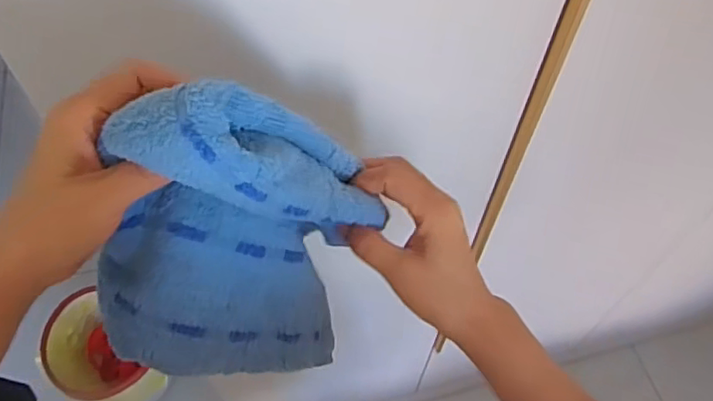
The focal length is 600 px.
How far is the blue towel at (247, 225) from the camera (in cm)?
32.7
